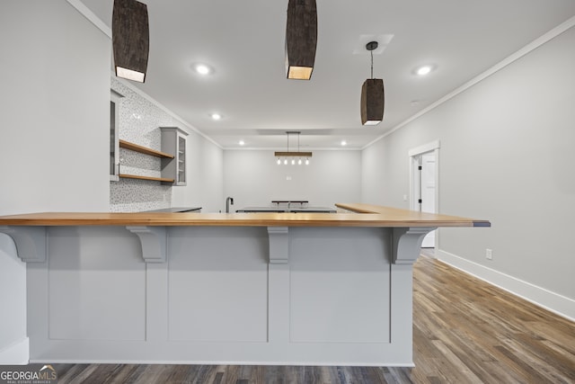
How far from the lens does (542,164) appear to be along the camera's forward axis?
2.63m

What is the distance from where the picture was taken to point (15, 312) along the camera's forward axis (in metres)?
1.61

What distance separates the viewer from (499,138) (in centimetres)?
317

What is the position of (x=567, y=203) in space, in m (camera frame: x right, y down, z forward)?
(2.56, 0.11, 2.41)

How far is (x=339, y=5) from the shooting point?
2156 mm

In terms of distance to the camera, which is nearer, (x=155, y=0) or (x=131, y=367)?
(x=131, y=367)

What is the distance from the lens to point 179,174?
4.89 meters

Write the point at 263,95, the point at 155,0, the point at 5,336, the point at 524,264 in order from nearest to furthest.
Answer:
the point at 5,336 → the point at 155,0 → the point at 524,264 → the point at 263,95

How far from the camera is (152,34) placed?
2.55 meters

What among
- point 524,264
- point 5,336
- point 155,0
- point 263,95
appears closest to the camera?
point 5,336

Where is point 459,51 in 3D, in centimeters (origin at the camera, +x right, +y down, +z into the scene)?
(188, -153, 288)

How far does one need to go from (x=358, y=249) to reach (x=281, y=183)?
7.43 m

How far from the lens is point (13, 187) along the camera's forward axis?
5.10 ft

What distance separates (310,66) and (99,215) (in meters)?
1.47

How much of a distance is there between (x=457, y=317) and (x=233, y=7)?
337cm

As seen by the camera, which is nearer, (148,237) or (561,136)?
(148,237)

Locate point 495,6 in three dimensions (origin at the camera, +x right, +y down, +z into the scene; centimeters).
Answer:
(172, -153, 218)

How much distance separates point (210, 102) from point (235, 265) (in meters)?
3.51

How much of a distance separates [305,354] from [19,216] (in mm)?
1875

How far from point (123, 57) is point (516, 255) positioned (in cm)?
398

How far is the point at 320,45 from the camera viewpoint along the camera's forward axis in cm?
273

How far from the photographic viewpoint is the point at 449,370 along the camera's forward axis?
1.68 meters

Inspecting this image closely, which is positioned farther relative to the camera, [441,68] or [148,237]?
[441,68]
